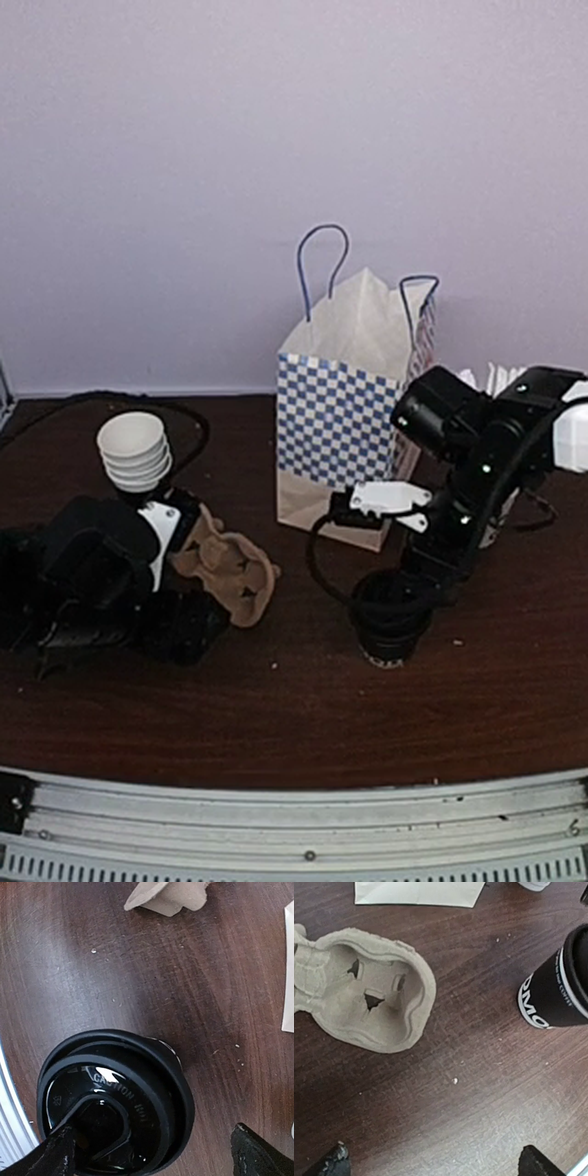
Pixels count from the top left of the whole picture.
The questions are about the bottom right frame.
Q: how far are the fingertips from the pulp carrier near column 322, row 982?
Approximately 17.1 cm.

